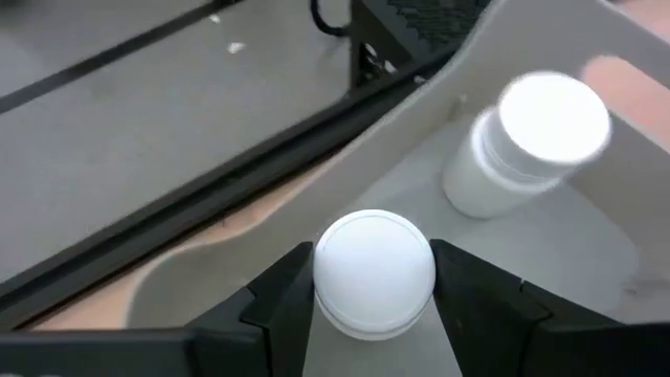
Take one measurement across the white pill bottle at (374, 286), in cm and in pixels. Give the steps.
Real size ≈ 3.9 cm
Edges: (374, 209), (374, 340)
Size in the image = 340 − 209 = 131 px
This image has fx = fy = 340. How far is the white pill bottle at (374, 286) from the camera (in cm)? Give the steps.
Distance = focal length × real size ÷ size in the image = 340 × 3.9 ÷ 131 = 10.1 cm
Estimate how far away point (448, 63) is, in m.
0.197
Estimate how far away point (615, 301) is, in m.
0.162
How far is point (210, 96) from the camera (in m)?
1.196
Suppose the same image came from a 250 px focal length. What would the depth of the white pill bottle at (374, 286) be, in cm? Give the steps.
Distance = focal length × real size ÷ size in the image = 250 × 3.9 ÷ 131 = 7.4 cm
